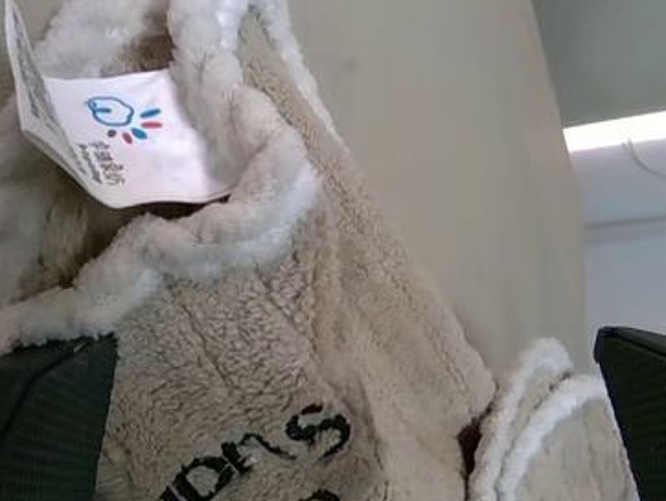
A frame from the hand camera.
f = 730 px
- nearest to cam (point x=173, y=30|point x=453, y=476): point x=173, y=30
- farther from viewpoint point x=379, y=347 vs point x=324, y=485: point x=379, y=347
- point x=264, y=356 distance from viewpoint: 10.2 centimeters
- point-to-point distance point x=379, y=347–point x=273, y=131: 7.5 centimeters
